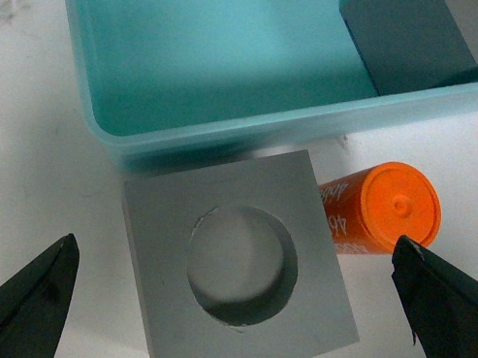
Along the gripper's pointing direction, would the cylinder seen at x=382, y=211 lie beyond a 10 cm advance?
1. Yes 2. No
2

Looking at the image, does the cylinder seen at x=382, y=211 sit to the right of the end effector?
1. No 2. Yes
2

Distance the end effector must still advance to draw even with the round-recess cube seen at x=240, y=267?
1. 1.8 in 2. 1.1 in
1

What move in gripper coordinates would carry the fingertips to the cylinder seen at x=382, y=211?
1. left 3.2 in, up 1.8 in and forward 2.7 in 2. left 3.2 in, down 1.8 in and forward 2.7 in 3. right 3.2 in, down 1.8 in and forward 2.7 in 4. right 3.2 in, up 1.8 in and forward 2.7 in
3

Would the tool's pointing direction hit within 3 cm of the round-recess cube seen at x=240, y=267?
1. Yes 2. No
2

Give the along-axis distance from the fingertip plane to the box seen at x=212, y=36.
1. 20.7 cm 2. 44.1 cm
1

